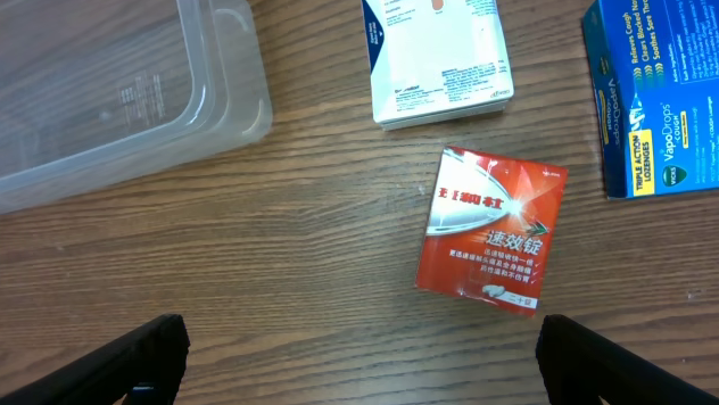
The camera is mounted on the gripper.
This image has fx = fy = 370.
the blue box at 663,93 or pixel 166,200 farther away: pixel 166,200
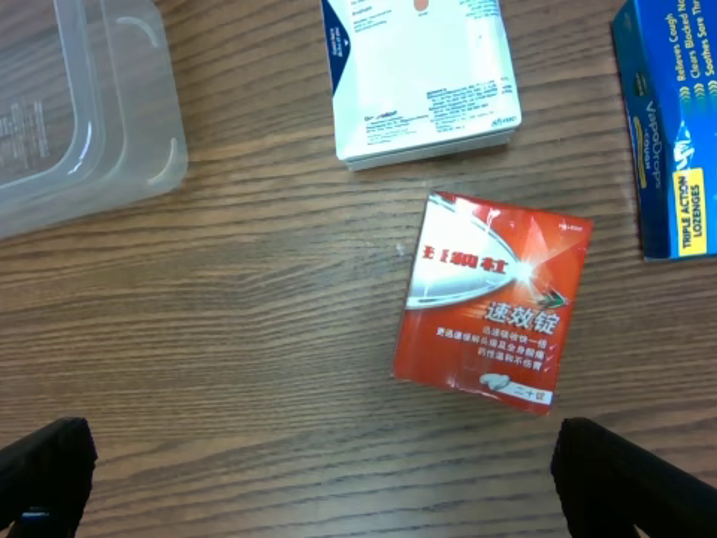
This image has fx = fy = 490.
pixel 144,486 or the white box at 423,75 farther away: pixel 144,486
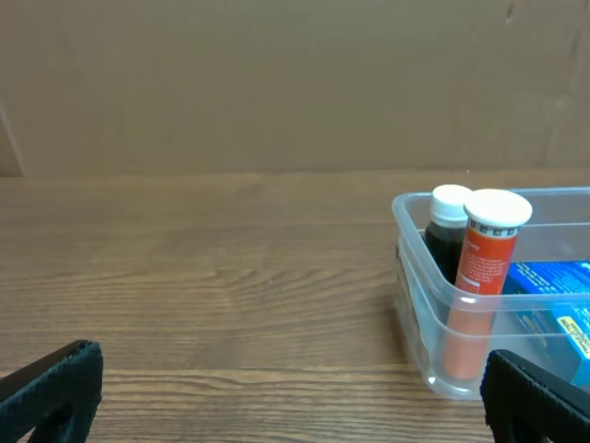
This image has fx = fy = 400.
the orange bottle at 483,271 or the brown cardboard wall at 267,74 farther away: the brown cardboard wall
